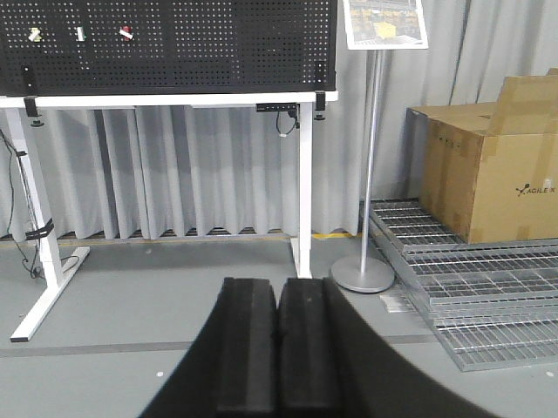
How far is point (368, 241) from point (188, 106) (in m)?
1.110

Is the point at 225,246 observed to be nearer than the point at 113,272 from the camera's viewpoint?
No

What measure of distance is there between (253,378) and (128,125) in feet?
6.884

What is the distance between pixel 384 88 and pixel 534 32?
0.741 m

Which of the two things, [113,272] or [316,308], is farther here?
[113,272]

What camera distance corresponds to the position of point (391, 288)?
1811mm

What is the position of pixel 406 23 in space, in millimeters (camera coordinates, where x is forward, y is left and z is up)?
(1536, -454, 610)

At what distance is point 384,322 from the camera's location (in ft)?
5.280

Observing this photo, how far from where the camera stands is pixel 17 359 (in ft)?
4.764

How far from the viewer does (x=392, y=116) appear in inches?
88.03

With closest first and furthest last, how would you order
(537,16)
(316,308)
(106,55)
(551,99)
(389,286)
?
1. (316,308)
2. (106,55)
3. (551,99)
4. (389,286)
5. (537,16)

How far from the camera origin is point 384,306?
1693mm

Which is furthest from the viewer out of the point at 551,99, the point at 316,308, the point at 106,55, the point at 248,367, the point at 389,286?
the point at 389,286

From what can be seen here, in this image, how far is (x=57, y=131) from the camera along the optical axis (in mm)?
2027

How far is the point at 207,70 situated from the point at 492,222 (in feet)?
4.026

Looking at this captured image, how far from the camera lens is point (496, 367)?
1.371 m

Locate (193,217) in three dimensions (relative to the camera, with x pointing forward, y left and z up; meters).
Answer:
(2.258, 0.440, -0.116)

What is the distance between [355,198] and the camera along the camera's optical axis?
220.0cm

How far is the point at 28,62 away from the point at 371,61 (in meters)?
1.408

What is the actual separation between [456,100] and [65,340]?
81.40 inches

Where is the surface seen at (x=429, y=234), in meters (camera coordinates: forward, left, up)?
(1.871, -0.653, -0.171)

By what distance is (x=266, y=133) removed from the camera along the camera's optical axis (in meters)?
2.095
